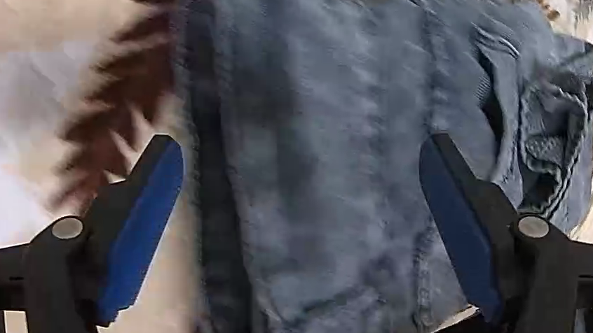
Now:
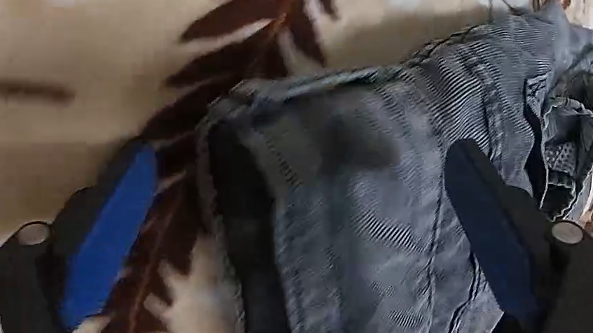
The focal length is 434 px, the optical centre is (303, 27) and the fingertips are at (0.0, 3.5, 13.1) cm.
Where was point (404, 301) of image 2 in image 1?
[348, 189]
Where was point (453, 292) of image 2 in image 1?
[408, 206]
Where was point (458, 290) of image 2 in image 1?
[413, 205]
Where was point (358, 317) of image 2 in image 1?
[300, 191]
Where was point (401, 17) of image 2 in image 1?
out of view
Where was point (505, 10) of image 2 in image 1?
out of view
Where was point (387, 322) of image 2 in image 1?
[331, 204]
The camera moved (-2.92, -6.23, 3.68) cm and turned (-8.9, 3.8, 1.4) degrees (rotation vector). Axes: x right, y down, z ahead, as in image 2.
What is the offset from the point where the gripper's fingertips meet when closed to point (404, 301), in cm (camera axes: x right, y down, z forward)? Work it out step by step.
Match in image 1: (348, 189)
Lens distortion: too large to triangulate
Depth by eye: about 12.3 cm
Right of the camera: about 3.4 cm
Down from the camera: about 9.4 cm
Offset = (right, down, depth) - fingertips = (3.4, 9.4, 12.3) - (0.0, 3.5, 13.1) = (3.4, 5.9, -0.8) cm
Would the fingertips close on that exact spot? no
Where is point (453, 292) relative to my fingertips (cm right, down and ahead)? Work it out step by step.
Match in image 1: (408, 206)
Lens distortion: too large to triangulate
Depth by eye: about 15.2 cm
Right of the camera: about 6.4 cm
Down from the camera: about 11.4 cm
Offset = (right, down, depth) - fingertips = (6.4, 11.4, 15.2) - (0.0, 3.5, 13.1) = (6.4, 7.9, 2.1) cm
Would the fingertips close on that exact spot? no
